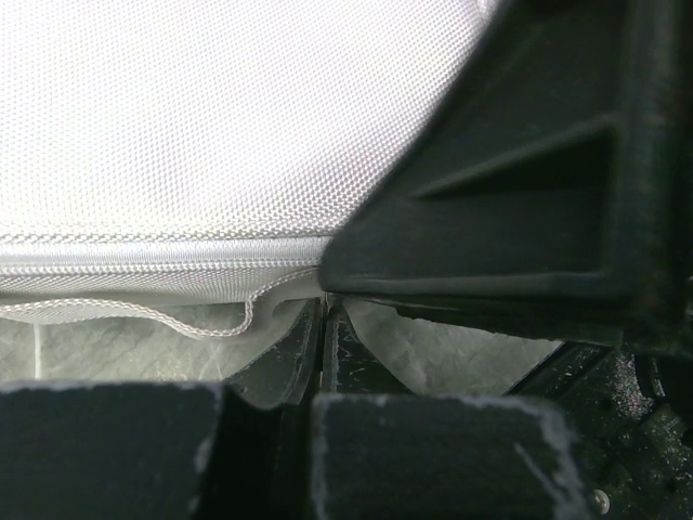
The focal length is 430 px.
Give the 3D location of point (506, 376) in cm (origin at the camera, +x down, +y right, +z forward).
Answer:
(5.3, 7.6, 19.8)

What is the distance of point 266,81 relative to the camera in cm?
11.4

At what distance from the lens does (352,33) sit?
0.409ft

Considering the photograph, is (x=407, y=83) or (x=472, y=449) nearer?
(x=472, y=449)

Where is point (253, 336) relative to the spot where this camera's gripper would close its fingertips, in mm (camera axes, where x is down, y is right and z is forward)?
(15, -35, 42)

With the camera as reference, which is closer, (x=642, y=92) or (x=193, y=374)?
(x=642, y=92)

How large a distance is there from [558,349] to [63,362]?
0.741 feet

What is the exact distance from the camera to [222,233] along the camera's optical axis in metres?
0.107

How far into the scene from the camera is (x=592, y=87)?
2.64 inches

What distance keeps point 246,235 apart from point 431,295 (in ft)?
0.171

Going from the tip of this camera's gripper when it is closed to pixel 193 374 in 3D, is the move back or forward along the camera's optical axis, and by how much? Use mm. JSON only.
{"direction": "forward", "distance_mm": 34}

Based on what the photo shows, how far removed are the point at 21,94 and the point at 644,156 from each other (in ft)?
0.433

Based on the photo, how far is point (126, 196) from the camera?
10.2cm

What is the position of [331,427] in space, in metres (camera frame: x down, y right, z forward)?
(0.012, -0.001, 0.032)

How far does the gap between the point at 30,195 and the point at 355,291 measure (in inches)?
3.18

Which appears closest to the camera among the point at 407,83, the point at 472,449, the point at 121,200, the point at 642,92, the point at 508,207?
the point at 472,449

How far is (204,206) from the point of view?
0.105m

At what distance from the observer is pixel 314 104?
0.378ft

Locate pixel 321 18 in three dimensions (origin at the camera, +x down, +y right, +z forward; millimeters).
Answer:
(-72, -7, 123)

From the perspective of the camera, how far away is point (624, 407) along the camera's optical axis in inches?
7.48

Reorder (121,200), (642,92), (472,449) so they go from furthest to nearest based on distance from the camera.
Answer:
(121,200) > (642,92) > (472,449)

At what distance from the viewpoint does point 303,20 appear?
0.400 ft

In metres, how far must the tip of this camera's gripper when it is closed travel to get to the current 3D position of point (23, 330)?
0.138

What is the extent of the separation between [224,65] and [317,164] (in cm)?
3.7

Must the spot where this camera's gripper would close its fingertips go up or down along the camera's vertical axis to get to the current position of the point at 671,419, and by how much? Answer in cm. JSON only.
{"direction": "down", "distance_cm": 5.2}

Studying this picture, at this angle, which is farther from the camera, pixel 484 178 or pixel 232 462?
pixel 484 178
